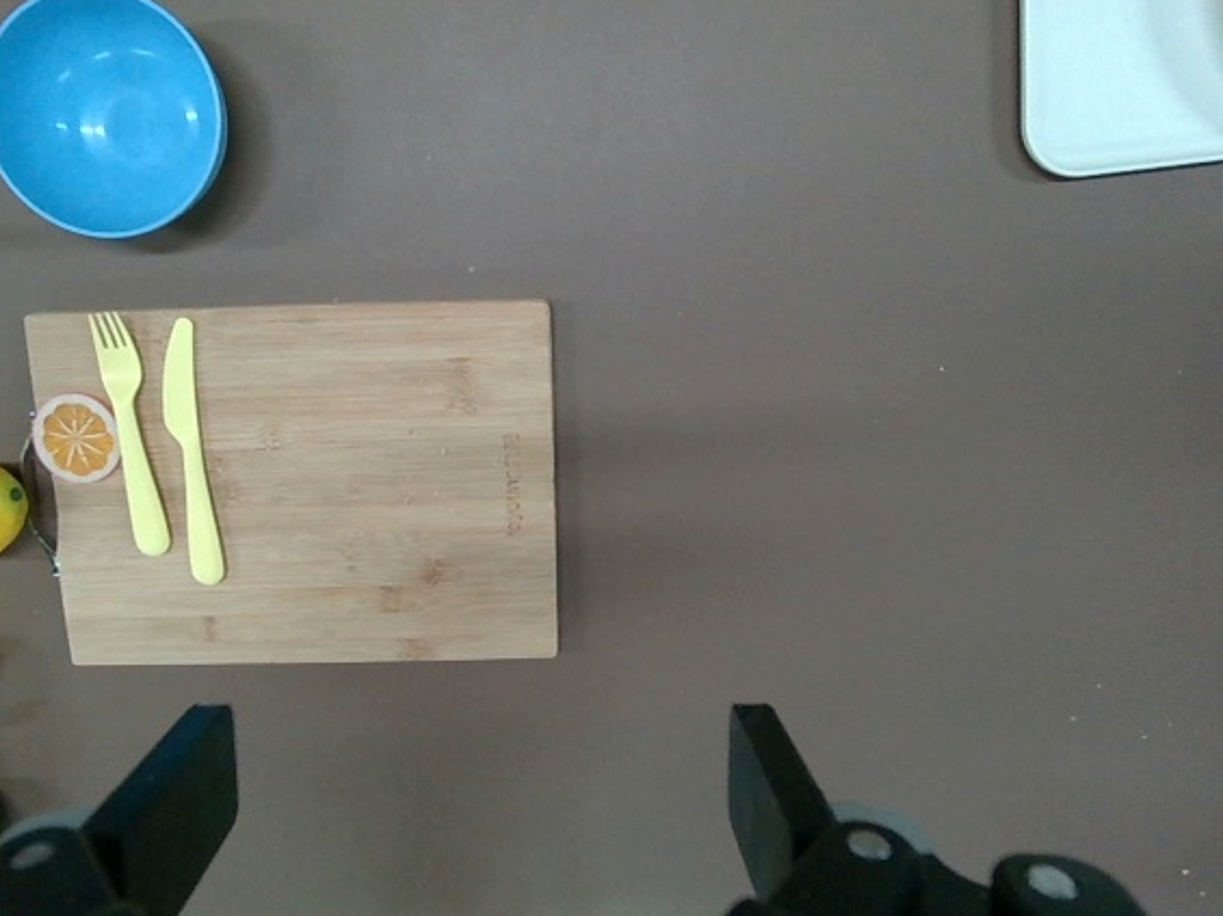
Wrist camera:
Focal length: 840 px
camera depth of the small orange slice: 52.8cm
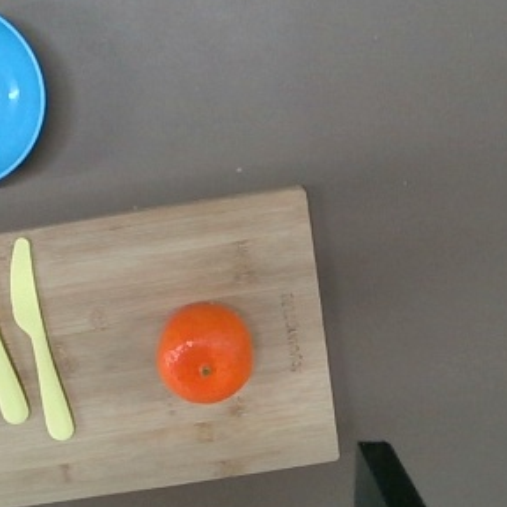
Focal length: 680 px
camera depth of the cutting board near (117, 271): 54.7cm
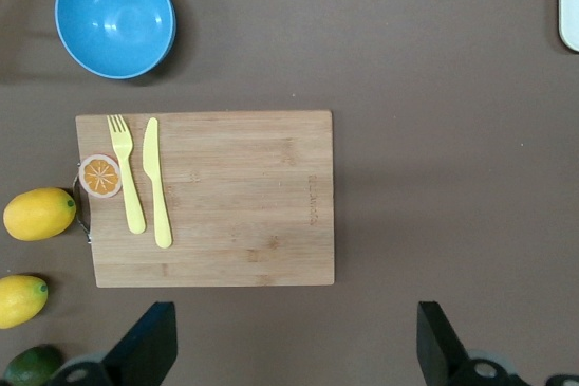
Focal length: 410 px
camera depth of the orange near (98, 171): 52.8cm
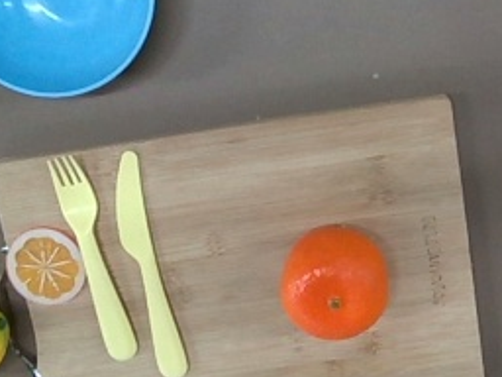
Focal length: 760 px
camera depth of the orange near (332, 289): 49.3cm
